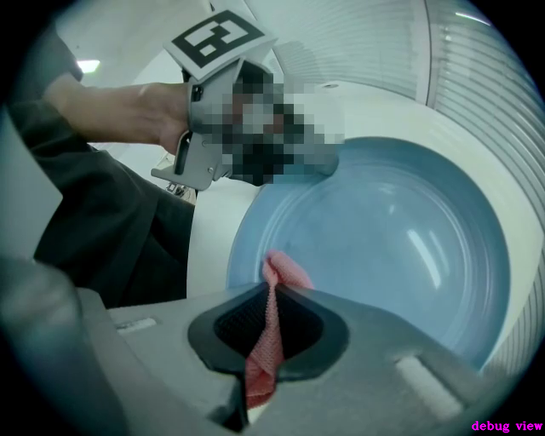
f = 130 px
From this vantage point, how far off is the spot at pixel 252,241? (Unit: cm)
12.3

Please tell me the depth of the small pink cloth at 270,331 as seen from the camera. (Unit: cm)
9.0

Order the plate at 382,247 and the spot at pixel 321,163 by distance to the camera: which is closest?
plate at 382,247

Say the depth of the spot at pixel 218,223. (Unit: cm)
19.0

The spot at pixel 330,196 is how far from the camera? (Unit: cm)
13.0

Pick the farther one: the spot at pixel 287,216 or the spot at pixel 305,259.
spot at pixel 287,216

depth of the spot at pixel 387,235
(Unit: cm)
9.2

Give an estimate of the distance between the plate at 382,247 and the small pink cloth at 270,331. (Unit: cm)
12.1

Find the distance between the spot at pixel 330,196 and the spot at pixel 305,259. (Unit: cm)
7.1

